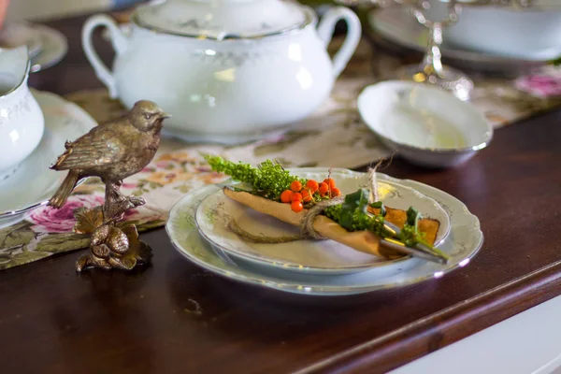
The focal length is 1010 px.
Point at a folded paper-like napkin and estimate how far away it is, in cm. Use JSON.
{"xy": [330, 225], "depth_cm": 79.0}
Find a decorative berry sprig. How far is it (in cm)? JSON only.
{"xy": [315, 193], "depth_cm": 83.0}
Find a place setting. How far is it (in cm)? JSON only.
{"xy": [323, 254], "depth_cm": 81.1}
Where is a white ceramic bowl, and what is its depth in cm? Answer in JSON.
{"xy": [424, 122], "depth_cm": 113.3}
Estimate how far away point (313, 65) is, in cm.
107.6
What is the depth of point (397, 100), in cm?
117.0
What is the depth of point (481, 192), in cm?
97.7
